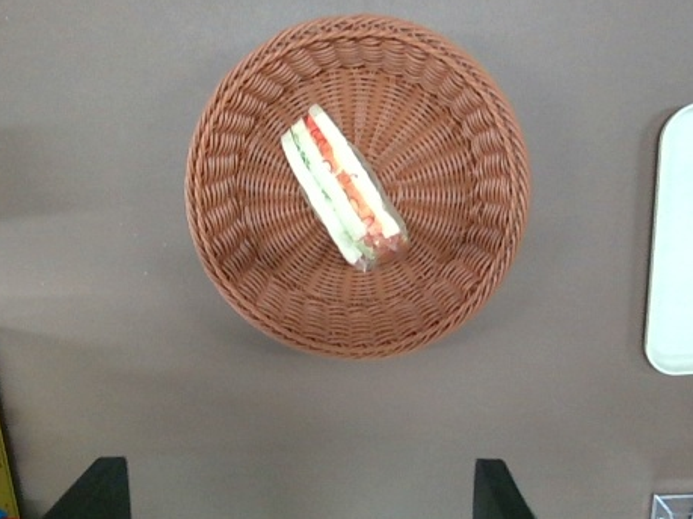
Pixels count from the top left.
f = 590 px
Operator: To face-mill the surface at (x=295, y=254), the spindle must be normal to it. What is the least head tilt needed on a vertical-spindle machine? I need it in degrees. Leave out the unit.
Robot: 1
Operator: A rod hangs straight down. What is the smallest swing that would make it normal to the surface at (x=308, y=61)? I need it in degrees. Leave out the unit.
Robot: 63
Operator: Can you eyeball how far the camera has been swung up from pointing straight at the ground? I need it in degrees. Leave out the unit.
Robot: 14
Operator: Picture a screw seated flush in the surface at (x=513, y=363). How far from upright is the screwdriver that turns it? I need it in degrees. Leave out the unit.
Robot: 0
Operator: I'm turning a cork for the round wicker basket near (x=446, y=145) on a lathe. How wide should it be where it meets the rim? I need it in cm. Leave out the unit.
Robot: 27
